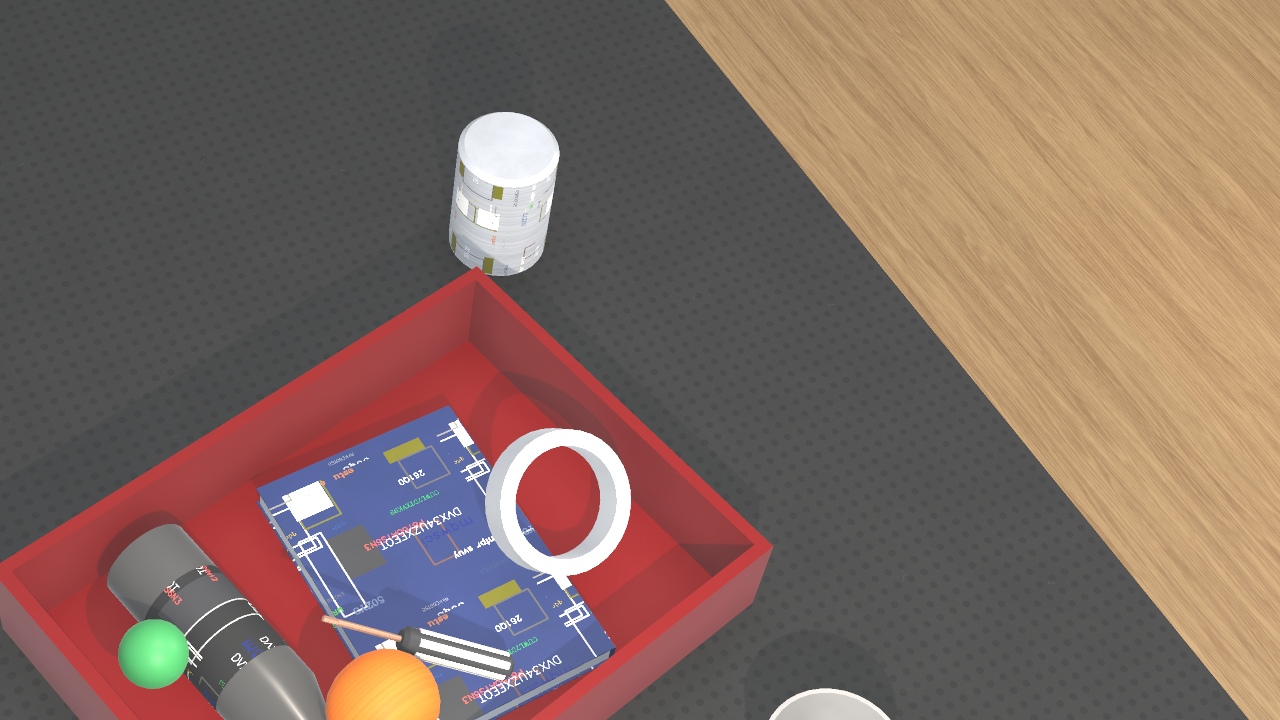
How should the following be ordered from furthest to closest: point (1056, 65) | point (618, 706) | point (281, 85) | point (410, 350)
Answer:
point (1056, 65)
point (281, 85)
point (410, 350)
point (618, 706)

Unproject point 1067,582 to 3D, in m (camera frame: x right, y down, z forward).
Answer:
(0.306, 0.159, 1.483)

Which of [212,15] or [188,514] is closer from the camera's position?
[188,514]

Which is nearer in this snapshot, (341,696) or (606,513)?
(341,696)

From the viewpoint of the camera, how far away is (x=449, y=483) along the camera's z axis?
4.702 ft

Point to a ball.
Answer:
(153, 653)

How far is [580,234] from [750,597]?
345 millimetres

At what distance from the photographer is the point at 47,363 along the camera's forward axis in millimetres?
1470

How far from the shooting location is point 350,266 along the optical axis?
1.561 meters

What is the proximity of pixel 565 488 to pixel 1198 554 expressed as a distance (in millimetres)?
1215

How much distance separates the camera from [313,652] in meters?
1.361

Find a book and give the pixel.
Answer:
(431, 563)

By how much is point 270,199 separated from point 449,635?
0.411 metres

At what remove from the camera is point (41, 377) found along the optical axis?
4.797 ft

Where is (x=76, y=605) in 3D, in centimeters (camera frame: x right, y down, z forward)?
(-36.9, 16.1, 135.7)

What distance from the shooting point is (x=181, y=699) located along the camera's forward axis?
132.8 centimetres

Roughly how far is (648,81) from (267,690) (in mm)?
667

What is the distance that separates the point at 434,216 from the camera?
1602 mm

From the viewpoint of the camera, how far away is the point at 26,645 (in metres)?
1.317
